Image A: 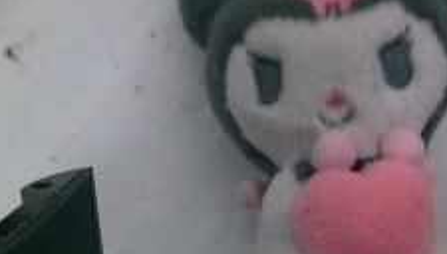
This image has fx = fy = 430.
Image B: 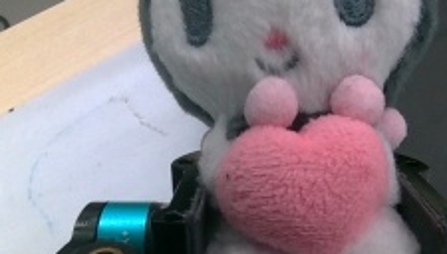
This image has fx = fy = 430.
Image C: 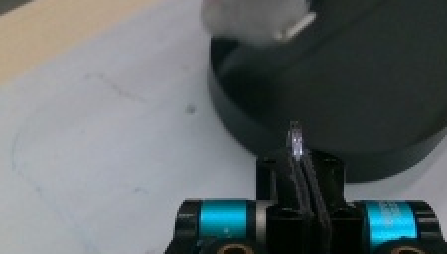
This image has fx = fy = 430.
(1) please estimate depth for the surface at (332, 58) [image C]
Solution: It's roughly 28.1cm from the lens.
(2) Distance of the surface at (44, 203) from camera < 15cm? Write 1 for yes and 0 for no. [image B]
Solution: 0
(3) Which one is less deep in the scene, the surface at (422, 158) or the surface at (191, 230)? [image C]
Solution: The surface at (191, 230) is in front.
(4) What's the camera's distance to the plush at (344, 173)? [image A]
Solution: Around 8.7cm.
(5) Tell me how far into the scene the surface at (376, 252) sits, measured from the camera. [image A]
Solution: Estimated at 8.0cm.
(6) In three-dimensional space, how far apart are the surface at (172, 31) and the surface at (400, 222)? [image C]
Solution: The distance is about 24.2cm.
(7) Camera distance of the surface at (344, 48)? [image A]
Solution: About 9.3cm.
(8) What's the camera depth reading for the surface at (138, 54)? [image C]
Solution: I'd estimate 28.6cm.
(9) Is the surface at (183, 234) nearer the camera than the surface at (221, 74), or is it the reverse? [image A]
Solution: Pretty sure it's the surface at (221, 74).
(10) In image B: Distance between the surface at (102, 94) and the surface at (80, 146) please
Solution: Just about 3.6cm.
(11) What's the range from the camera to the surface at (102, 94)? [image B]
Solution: 26.8cm.
